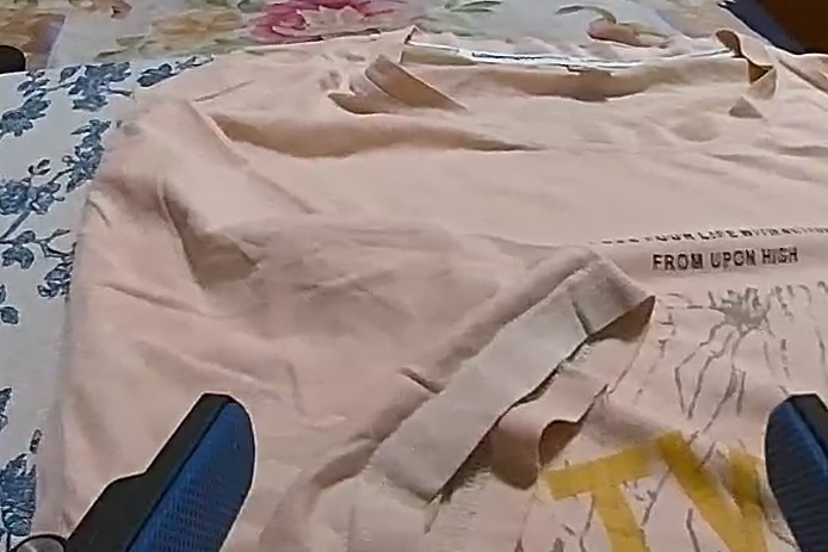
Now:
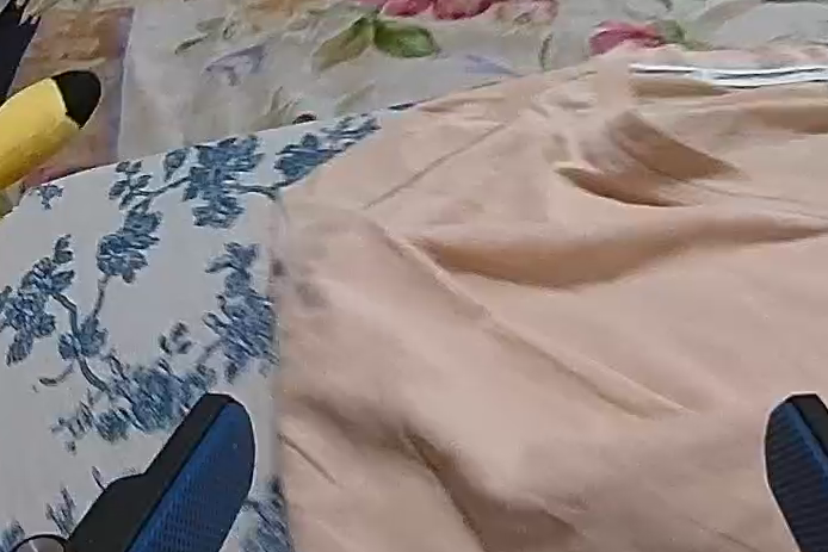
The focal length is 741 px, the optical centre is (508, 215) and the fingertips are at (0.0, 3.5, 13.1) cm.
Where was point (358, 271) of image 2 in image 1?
[167, 123]
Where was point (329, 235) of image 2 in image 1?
[156, 104]
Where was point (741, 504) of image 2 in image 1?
[371, 266]
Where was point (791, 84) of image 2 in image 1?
[536, 64]
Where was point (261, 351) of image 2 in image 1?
[93, 172]
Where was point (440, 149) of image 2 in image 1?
[250, 76]
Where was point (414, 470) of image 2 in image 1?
[164, 225]
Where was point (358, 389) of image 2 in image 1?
[143, 173]
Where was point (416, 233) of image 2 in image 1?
[215, 110]
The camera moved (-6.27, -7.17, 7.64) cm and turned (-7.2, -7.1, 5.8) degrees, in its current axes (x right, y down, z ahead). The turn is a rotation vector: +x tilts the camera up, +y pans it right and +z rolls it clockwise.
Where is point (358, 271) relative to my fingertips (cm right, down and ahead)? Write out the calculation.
Match in image 1: (167, 123)
Lens distortion: large, but it has little effect on this depth
With the camera's turn undone = (167, 123) rotated by (7.2, 7.1, -5.8) degrees = (255, 63)
Parallax in y = 63 - 271 = -208 px
Pixels from centre = 63 - 215 = -152 px
Depth = (focal length * move down - pixels from centre * move ahead) / parallax = (741 * (-7.17) - (-152) * 7.64) / (-208) = (-5312.97 - (-1161.28)) / (-208) = -4151.69 / (-208) = 20.0 cm
Right of the camera = (x - centre x) * depth / focal length = (358 - 508) * 20.0 / 741 = -4.0 cm
Down from the camera = (y - centre y) * depth / focal length = (271 - 215) * 20.0 / 741 = 1.5 cm
From the fingertips = (right, down, depth) - fingertips = (-4.0, 1.5, 20.0) - (0.0, 3.5, 13.1) = (-4.0, -2.0, 6.9) cm
Is that point where the fingertips would close? no
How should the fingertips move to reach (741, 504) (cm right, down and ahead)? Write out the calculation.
Match in image 1: (371, 266)
Lens distortion: too large to triangulate
Depth by eye ≈ 14.7 cm
Right of the camera ≈ 5.1 cm
Down from the camera ≈ 6.3 cm
From the fingertips = (right, down, depth) - fingertips = (5.1, 6.3, 14.7) - (0.0, 3.5, 13.1) = (5.1, 2.8, 1.6) cm
Is that point where the fingertips would close? no
